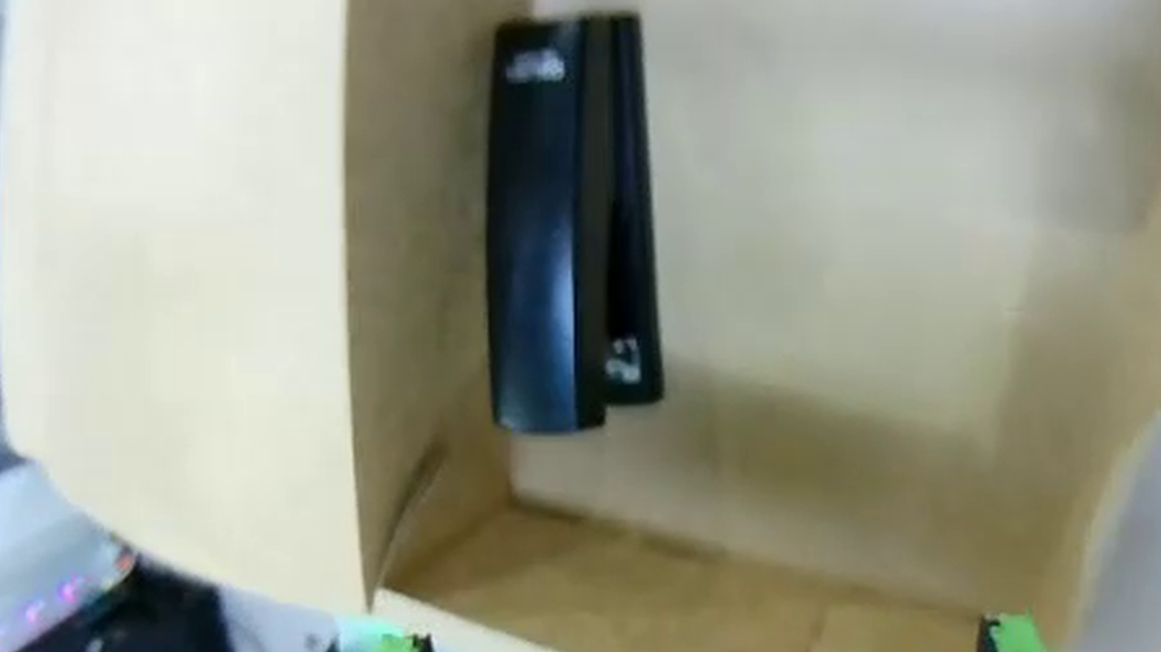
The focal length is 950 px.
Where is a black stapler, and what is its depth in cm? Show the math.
Pixel: (572, 227)
Opposite edges: (553, 21), (579, 428)
Apparent size = sqrt((579 - 553)^2 + (428 - 21)^2) = 408 px
Actual size: about 10.8 cm
Distance from the camera = focal length * actual size / apparent size = 950 * 10.8 / 408 = 25.1 cm
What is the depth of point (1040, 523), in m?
0.265
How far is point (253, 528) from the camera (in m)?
0.259
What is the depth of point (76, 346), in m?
0.274
